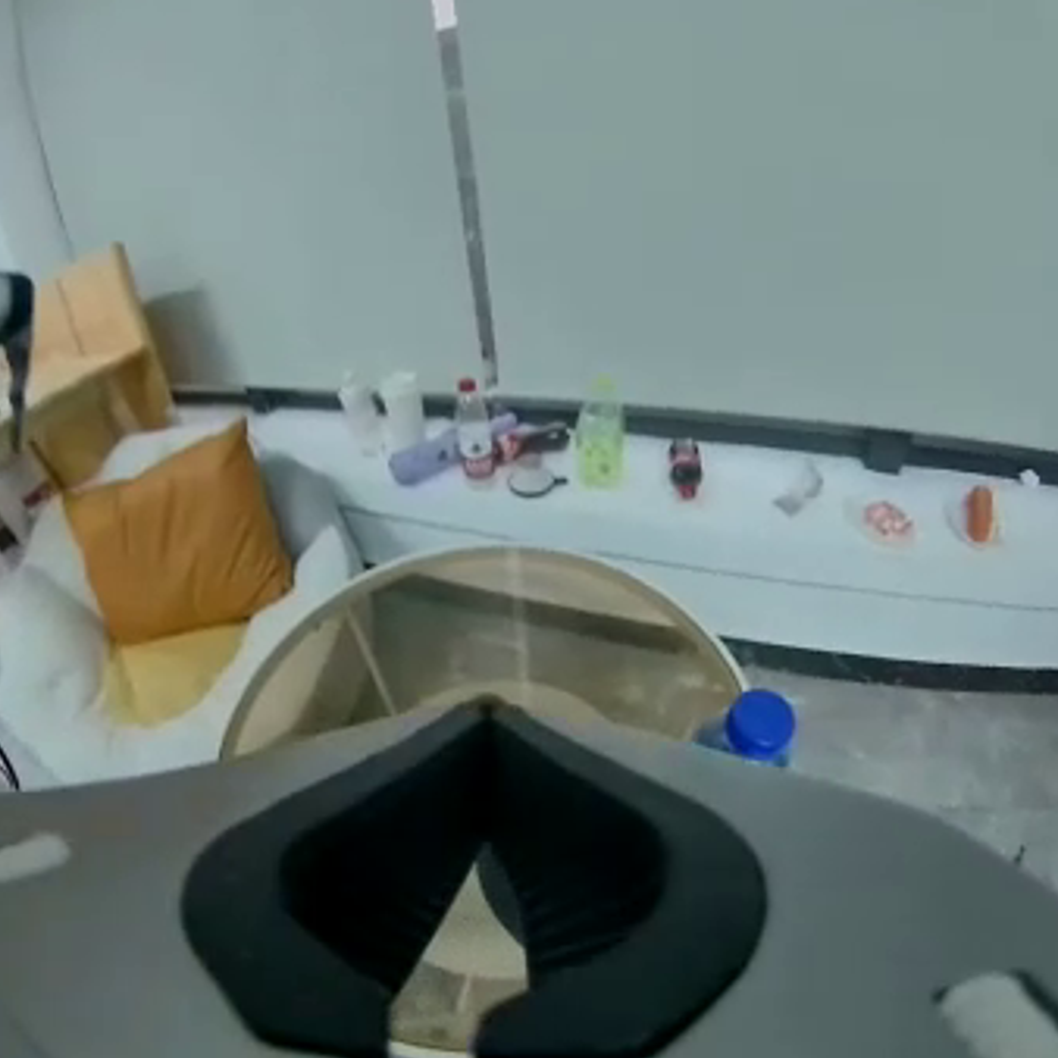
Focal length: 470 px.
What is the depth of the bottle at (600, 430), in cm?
87.8
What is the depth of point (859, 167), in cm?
55.7
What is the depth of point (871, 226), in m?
0.597
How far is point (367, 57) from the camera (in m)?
0.723
